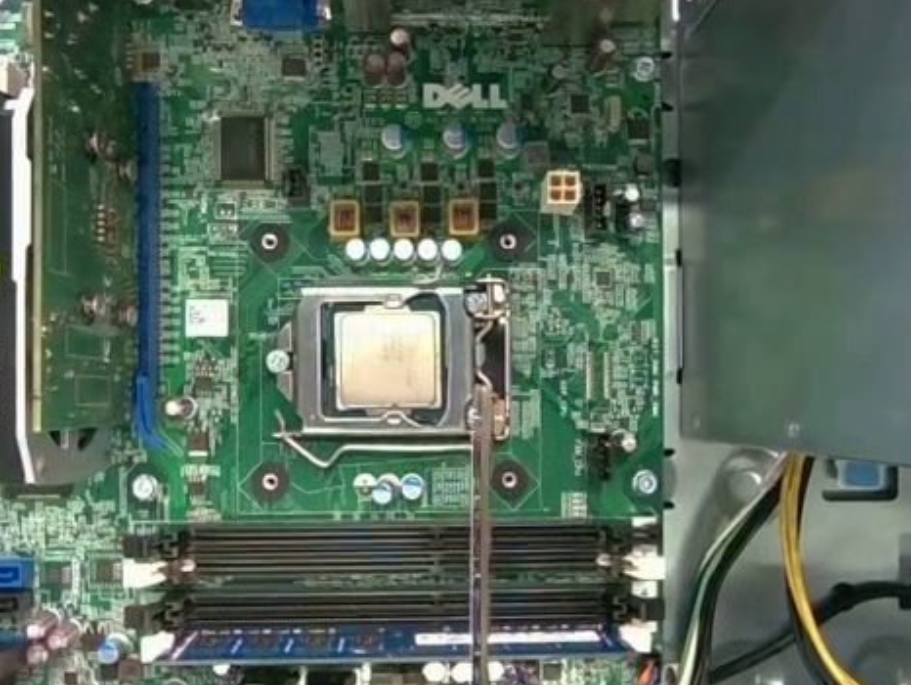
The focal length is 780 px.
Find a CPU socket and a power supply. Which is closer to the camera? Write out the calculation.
CPU socket: pixel (390, 361), depth ≈ 23.8 cm
Power supply: pixel (867, 186), depth ≈ 15.1 cm
Comparison: 15.1 < 23.8
Closer to the camera: power supply
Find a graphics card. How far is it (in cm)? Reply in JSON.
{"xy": [4, 282], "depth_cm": 17.0}
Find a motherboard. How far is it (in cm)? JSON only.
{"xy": [259, 206], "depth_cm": 24.2}
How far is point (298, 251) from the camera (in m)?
0.24
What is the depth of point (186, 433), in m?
0.24
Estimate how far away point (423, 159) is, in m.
0.24
